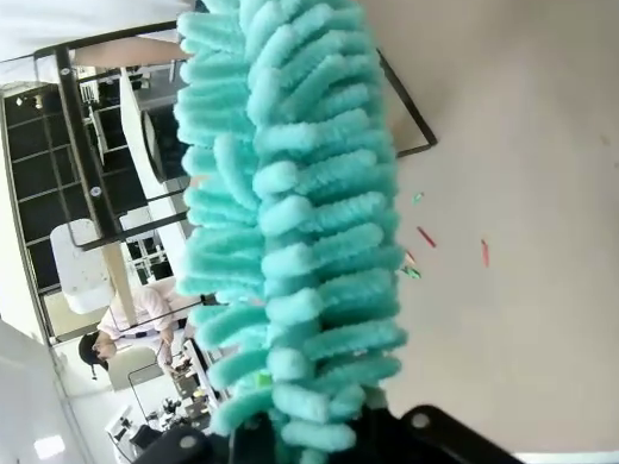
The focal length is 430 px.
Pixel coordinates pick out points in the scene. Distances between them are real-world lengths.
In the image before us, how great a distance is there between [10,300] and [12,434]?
2.69 meters

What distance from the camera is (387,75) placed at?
46.6cm

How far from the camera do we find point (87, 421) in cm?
501.9

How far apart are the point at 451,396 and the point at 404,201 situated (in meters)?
0.28

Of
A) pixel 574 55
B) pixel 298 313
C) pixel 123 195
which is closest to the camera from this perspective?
pixel 298 313

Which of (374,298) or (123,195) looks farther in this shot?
(123,195)

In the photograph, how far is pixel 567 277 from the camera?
343 millimetres

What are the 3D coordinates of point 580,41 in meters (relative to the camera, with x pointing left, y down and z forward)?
(-0.211, -0.148, 0.261)

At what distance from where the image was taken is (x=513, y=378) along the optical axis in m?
0.43

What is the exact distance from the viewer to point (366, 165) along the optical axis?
105 mm

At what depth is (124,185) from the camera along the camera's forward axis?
17.768ft

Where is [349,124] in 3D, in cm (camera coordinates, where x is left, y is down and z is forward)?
(-1.0, -2.7, 10.6)

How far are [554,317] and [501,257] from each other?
0.08 meters

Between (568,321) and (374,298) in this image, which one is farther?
(568,321)

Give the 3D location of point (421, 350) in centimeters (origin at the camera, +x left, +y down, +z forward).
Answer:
(-15.8, 16.5, 57.0)

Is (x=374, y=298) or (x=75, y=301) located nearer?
(x=374, y=298)

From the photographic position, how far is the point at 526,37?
30.2 centimetres

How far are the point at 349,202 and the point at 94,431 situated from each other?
6.39 metres

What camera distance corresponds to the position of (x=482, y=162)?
15.46 inches

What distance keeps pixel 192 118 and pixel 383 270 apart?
0.07m

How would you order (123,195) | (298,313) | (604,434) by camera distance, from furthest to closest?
(123,195) > (604,434) > (298,313)

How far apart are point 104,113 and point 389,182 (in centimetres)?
689.0

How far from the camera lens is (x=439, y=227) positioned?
47.5 centimetres
